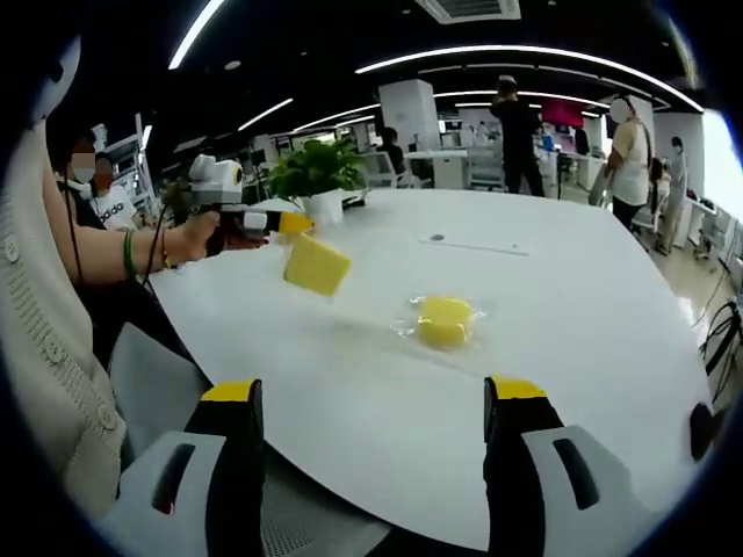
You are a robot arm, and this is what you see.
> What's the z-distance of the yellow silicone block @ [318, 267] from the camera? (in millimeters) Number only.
344
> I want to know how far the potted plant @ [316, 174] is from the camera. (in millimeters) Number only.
733
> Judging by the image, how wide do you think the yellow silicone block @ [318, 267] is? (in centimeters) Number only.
8.2
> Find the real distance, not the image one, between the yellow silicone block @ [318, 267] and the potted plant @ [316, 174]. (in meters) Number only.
0.511
